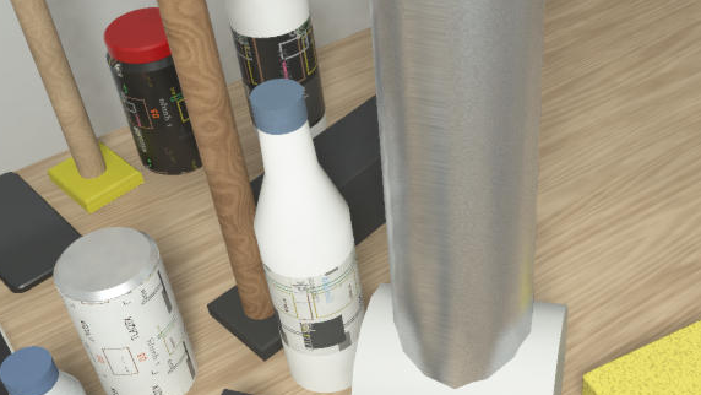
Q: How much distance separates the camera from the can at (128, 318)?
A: Roughly 24.4 inches.
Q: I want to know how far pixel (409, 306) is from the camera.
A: Roughly 19.6 inches.
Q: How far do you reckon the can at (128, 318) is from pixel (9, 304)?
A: Roughly 8.1 inches.
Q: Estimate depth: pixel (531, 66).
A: Roughly 16.6 inches.
